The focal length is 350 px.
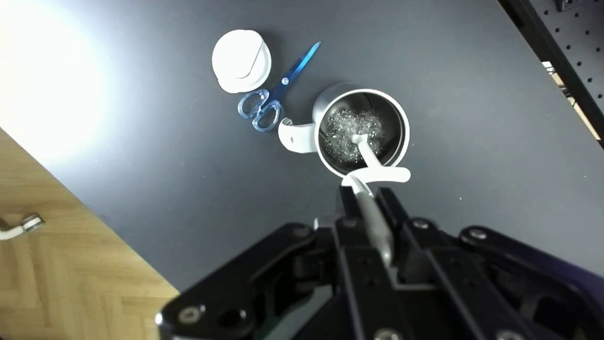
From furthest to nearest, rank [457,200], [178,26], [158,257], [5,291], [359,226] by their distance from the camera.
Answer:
[5,291] > [158,257] > [457,200] > [178,26] > [359,226]

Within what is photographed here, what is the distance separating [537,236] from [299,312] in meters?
0.428

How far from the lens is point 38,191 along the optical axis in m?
1.413

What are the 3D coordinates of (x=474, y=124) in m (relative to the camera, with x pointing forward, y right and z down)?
(0.539, 0.266, -0.073)

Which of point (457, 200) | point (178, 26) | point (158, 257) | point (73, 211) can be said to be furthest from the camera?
point (73, 211)

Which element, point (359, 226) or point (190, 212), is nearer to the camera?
point (359, 226)

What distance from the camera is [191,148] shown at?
566mm

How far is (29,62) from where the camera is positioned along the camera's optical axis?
0.542 metres

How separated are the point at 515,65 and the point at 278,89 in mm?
355

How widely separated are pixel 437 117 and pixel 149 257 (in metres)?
0.544

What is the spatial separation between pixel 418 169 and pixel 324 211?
0.168 meters

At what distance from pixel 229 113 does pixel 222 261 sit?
0.261 metres

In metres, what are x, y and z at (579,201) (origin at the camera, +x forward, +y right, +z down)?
(0.564, 0.449, 0.049)

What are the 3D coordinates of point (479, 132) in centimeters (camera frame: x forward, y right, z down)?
(54.2, 27.5, -6.2)

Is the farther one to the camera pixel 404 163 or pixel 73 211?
pixel 73 211

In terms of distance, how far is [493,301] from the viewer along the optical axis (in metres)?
0.081

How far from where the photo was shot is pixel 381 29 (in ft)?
1.672

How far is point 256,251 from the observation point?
0.109 meters

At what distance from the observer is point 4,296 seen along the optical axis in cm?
155.3

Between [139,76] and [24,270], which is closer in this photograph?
[139,76]

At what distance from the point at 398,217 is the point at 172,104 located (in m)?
0.494

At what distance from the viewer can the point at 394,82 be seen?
1.732ft

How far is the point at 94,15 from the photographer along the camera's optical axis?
0.521m
